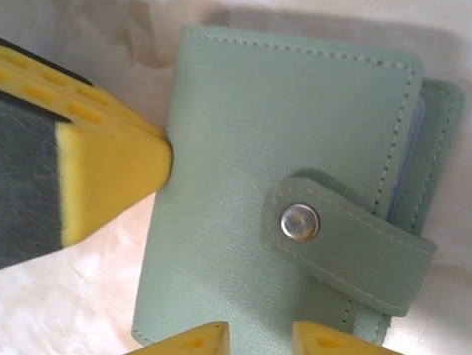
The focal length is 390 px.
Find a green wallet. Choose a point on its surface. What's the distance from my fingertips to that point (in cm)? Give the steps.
Where the fingertips would meet: pixel (261, 340), depth ≈ 9.3 cm
Green wallet: pixel (311, 143), depth ≈ 10.3 cm
Ahead = object depth - fingertip depth = 10.3 - 9.3 = 1.0 cm
Right of the fingertips ≈ 1.3 cm
Down from the fingertips ≈ -4.8 cm
Distance = √(ahead² + right² + down²) = √(1.0² + 1.3² + (-4.8)²) = 5.1 cm
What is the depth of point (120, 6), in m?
0.136
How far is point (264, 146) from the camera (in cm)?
10.8
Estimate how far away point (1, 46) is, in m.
0.115
